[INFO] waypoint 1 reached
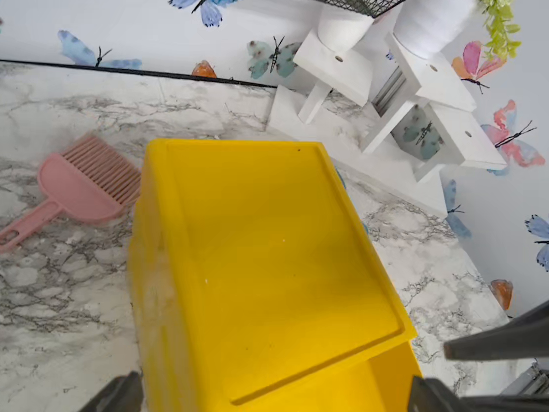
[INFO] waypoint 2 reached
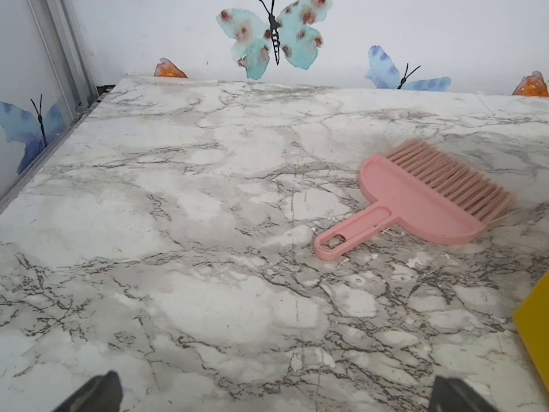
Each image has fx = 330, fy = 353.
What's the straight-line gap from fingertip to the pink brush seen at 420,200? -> 23.9 centimeters
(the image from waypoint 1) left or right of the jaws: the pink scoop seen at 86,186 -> left
